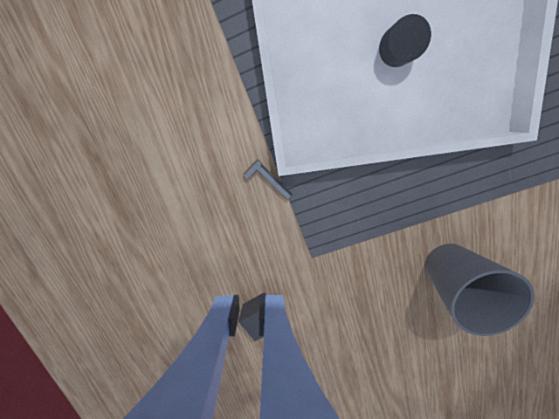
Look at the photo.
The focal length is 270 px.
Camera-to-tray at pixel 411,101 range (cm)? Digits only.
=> 27.0
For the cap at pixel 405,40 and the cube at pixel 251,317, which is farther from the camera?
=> cube
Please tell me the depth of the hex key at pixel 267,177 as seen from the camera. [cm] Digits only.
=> 29.5
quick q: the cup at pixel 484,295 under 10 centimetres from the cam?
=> no
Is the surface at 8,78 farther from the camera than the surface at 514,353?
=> no
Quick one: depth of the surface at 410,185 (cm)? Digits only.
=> 30.0
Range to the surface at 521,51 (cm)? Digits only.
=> 24.9
